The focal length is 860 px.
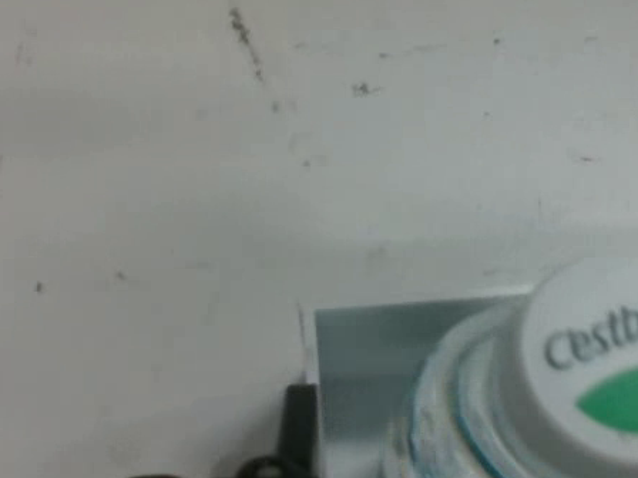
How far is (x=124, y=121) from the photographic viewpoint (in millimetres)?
370

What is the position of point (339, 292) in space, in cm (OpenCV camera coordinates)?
(0.8, 2.1, 33.3)

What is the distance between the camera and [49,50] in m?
0.387

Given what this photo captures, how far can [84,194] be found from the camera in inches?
13.98

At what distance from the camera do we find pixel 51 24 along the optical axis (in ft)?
1.287

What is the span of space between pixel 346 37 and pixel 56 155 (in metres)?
0.134

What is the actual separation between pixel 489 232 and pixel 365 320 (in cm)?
10.2

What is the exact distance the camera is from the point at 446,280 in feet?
1.093

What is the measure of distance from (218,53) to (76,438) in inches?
6.87

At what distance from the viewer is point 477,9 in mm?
390

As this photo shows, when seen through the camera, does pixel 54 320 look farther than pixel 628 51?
No

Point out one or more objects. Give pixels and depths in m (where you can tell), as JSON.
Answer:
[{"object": "box wall", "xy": [385, 344], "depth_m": 0.279}, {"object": "white cap", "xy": [630, 364]}]

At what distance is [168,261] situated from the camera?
34.1cm

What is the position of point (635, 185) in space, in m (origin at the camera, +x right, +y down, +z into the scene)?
(0.129, -0.022, 0.349)

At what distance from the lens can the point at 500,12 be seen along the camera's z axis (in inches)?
15.31

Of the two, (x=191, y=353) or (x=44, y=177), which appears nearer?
(x=191, y=353)

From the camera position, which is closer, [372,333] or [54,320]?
[372,333]

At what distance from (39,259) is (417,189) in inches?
6.00
